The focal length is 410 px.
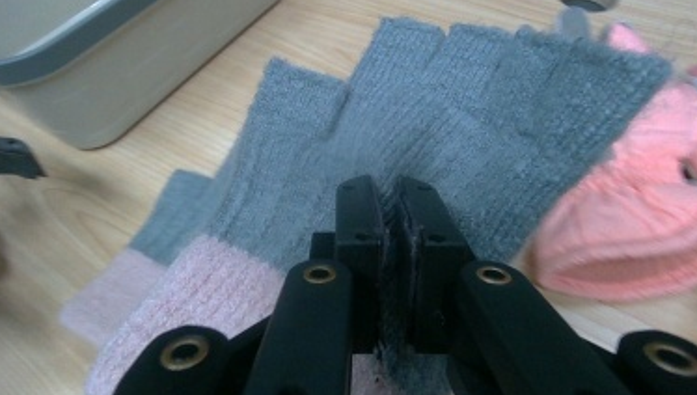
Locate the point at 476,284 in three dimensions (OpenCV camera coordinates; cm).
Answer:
(2.1, 1.4, 6.8)

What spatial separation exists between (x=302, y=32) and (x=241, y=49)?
0.187 feet

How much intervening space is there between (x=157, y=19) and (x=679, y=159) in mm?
335

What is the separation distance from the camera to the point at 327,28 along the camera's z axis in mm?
364

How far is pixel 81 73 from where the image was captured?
0.254m

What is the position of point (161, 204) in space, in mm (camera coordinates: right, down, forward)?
(-122, 4, 262)

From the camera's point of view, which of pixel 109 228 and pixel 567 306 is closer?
pixel 567 306

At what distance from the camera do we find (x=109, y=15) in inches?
9.85

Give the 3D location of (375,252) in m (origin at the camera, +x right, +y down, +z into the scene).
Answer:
(0.005, 0.010, 0.075)

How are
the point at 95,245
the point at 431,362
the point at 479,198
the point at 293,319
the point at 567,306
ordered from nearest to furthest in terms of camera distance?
the point at 293,319 → the point at 431,362 → the point at 479,198 → the point at 567,306 → the point at 95,245

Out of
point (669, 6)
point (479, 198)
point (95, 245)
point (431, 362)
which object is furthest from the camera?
point (669, 6)

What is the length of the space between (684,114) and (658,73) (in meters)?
0.180

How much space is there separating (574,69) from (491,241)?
50 millimetres

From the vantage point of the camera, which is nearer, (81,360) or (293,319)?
(293,319)

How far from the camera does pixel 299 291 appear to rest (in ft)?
0.213

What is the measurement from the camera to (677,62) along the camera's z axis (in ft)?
1.018

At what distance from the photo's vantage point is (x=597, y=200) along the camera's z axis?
0.203 metres

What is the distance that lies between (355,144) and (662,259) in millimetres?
178

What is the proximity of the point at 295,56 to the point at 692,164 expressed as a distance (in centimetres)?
28.7

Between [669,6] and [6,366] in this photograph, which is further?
[669,6]

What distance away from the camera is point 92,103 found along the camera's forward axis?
27.3 cm

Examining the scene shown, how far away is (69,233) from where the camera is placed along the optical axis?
10.43 inches

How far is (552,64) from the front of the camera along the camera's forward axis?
0.363ft
